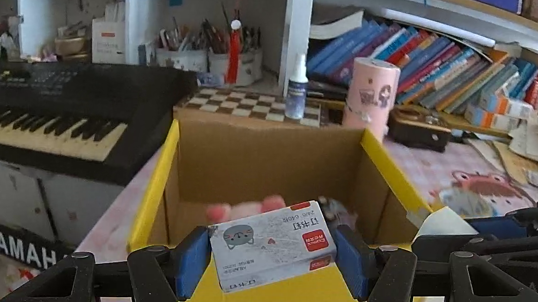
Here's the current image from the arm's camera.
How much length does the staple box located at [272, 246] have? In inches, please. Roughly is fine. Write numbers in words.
Two inches

